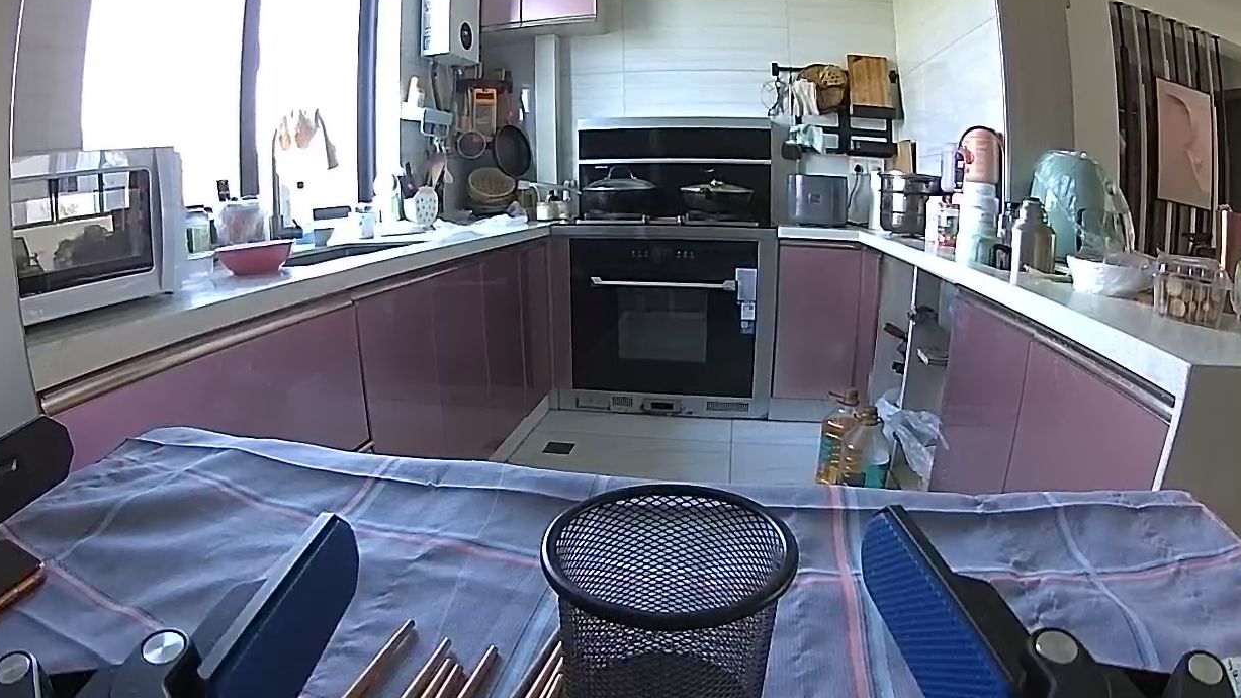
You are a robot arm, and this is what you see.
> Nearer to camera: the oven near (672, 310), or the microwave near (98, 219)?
microwave
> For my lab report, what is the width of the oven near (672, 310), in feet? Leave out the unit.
3
